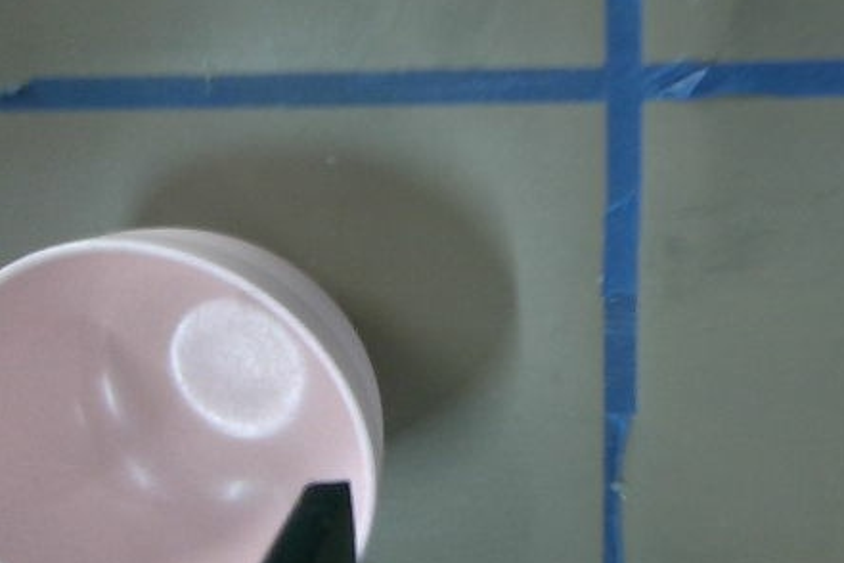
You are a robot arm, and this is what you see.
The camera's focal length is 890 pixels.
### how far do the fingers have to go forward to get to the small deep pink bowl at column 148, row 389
Approximately 112 millimetres.

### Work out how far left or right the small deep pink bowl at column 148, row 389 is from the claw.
Approximately 138 millimetres to the left.

